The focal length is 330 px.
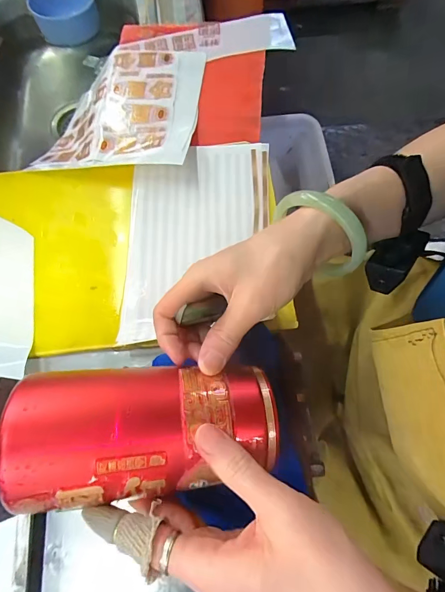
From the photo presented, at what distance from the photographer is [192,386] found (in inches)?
8.58

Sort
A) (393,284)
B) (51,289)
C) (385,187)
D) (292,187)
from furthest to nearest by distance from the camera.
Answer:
(292,187) > (51,289) > (393,284) > (385,187)

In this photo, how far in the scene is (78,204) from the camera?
15.55 inches

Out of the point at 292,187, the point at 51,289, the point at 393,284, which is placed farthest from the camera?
the point at 292,187

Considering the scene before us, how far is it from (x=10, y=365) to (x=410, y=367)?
36.1 cm

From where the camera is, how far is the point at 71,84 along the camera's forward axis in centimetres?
66.2

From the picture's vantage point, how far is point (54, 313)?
0.353 m

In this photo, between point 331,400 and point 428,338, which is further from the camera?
point 331,400

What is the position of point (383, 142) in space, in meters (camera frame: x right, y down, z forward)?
(0.569, -0.546, 1.195)

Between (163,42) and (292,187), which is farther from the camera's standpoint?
(292,187)

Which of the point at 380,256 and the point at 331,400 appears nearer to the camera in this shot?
the point at 380,256

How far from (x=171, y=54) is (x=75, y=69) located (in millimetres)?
285

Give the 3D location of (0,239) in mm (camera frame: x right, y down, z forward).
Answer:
(-268, -68, 391)

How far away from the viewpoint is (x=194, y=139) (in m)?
0.419

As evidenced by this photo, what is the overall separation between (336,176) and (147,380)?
1164mm

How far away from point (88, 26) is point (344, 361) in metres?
0.701

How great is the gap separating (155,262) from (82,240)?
3.73 inches

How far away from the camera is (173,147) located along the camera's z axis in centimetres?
40.0

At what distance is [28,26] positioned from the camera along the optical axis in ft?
1.942

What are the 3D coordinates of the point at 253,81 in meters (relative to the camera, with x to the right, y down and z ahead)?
(0.041, -0.295, 0.455)

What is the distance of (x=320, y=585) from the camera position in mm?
157

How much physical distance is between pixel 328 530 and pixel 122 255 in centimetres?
31.4

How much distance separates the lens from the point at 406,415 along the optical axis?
0.201 metres
